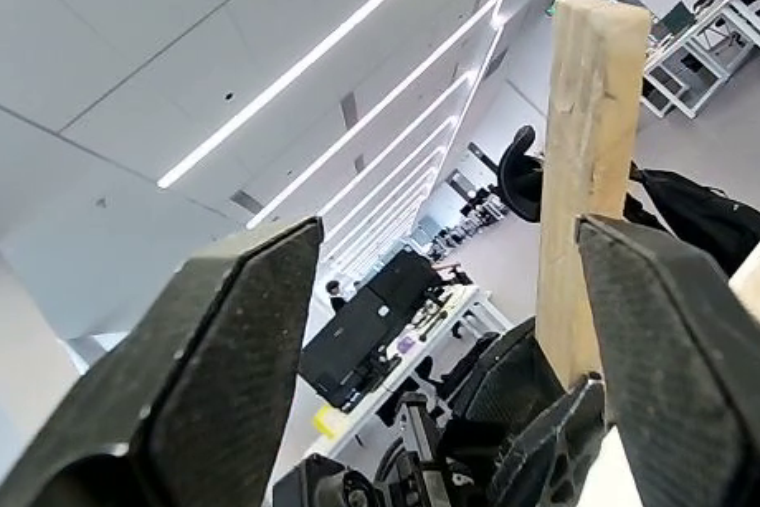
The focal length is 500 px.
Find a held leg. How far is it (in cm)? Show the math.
Pixel: (589, 170)
Edge pixels: (553, 370), (605, 1)
Size in the image = √((605 − 553)² + (370 − 1)²) = 373 px
Physical size ≈ 9.9 cm
Distance from the camera = focal length × physical size / size in the image = 500 × 9.9 / 373 = 13.3 cm
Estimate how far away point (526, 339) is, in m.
0.180
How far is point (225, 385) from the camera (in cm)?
6.8
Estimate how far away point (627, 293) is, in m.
0.075
